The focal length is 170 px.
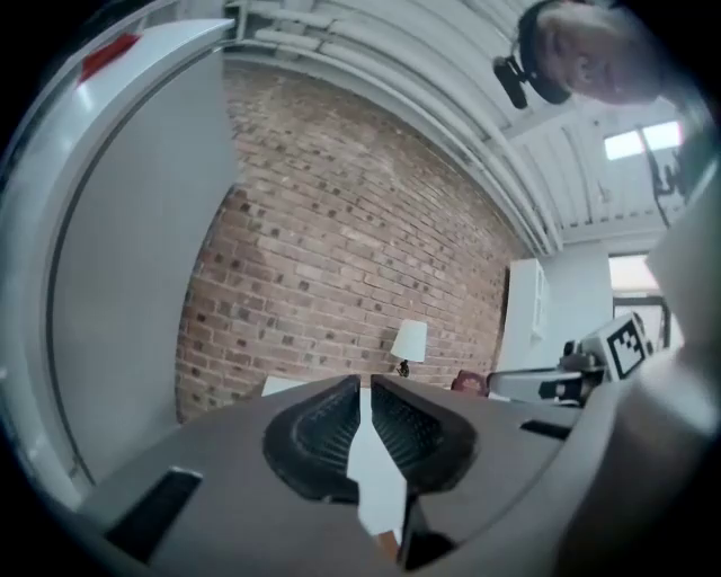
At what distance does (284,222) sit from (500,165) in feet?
5.527

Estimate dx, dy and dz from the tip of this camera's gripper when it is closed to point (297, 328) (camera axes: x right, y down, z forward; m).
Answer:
(-0.279, 0.108, 0.558)

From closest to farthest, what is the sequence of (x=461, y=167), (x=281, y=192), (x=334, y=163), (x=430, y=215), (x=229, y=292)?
(x=229, y=292) → (x=281, y=192) → (x=334, y=163) → (x=430, y=215) → (x=461, y=167)

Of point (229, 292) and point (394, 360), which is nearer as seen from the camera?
point (229, 292)

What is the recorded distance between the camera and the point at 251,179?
59.3 centimetres

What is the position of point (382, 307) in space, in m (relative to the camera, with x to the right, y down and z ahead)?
(0.093, 0.087, 0.827)

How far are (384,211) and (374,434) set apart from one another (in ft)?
3.159

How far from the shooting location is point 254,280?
0.605 m

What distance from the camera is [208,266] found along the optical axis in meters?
0.531

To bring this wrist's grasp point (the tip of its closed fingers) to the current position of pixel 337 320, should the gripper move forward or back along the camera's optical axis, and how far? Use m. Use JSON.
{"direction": "forward", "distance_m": 0.626}

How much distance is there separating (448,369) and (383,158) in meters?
1.405

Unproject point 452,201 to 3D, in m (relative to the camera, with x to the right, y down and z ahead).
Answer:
(0.653, -0.652, 1.086)

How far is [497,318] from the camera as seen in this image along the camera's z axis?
129.7 cm

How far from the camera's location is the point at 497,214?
1401mm

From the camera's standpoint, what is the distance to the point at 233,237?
57.3cm

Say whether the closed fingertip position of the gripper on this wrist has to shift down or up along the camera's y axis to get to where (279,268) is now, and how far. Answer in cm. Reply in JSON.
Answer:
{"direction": "up", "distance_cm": 13.8}

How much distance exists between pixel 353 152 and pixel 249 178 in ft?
1.818

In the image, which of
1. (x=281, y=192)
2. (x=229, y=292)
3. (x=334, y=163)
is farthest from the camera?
(x=334, y=163)

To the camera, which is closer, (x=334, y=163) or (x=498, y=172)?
(x=334, y=163)

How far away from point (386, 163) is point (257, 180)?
713 millimetres

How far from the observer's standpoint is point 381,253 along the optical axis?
83.4 centimetres

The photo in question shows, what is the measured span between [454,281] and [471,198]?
797 mm

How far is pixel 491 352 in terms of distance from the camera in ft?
4.133

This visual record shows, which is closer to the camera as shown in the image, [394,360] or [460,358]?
[394,360]

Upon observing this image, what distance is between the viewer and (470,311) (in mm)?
1114

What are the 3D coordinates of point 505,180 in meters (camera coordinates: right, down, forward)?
(1.262, -0.970, 1.094)

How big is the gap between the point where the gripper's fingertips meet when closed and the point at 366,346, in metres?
0.711
